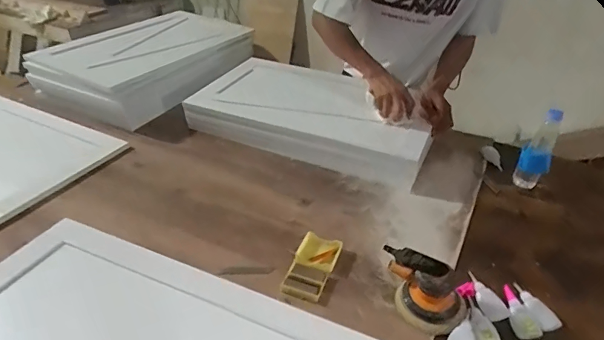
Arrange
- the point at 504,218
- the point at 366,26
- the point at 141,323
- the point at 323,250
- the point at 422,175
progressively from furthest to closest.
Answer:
the point at 366,26
the point at 422,175
the point at 504,218
the point at 323,250
the point at 141,323

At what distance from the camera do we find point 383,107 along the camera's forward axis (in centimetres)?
117.8

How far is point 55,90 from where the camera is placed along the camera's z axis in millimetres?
1093

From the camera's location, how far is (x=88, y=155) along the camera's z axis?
1.085 metres

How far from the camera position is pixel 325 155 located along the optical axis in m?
1.148

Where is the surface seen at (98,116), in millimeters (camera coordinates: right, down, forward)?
(-553, -145, 1151)

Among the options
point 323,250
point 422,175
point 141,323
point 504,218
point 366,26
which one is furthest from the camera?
point 366,26

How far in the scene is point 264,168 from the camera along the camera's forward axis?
3.587ft

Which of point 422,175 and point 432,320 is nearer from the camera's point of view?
point 432,320

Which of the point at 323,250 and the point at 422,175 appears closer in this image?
the point at 323,250

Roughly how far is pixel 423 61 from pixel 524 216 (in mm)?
652

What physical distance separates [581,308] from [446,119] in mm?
608

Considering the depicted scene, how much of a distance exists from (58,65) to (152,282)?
2.558 feet

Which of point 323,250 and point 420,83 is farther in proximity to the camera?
point 420,83

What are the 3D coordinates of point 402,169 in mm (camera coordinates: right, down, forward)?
(260, -2, 1096)

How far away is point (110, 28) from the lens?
1573 millimetres

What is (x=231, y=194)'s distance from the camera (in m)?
1.018

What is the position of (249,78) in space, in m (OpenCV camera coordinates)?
(-0.184, -0.318, 1.470)

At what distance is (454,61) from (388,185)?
0.540 m

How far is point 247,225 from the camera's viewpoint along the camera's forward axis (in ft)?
3.048

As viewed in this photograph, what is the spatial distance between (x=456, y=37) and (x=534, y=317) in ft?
3.086

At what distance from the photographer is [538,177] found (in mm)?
1073

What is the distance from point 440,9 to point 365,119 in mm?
436
